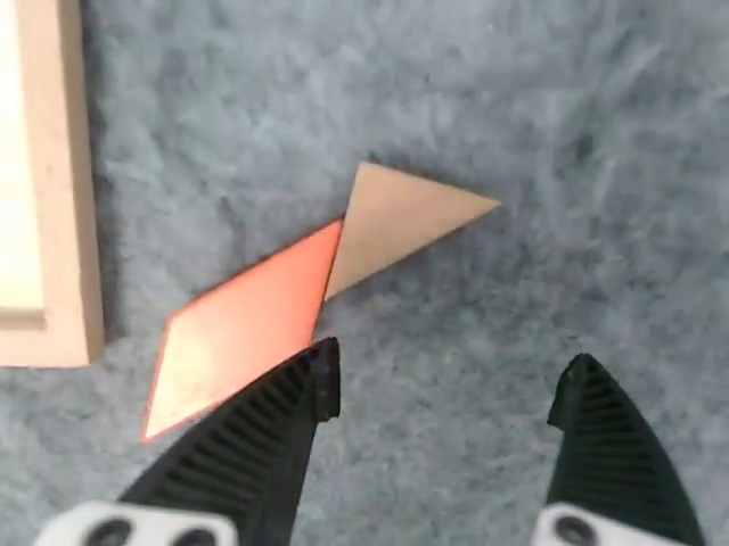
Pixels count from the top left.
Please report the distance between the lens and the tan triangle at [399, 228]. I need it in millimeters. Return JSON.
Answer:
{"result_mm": 122}
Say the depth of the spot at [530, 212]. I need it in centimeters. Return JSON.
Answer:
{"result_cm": 12.9}
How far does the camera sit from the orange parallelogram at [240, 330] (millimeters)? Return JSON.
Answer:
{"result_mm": 126}
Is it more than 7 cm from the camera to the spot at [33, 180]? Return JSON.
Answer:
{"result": true}
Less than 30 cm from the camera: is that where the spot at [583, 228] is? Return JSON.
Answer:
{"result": true}
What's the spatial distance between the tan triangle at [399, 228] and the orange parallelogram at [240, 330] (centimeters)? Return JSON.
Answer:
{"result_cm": 4.6}
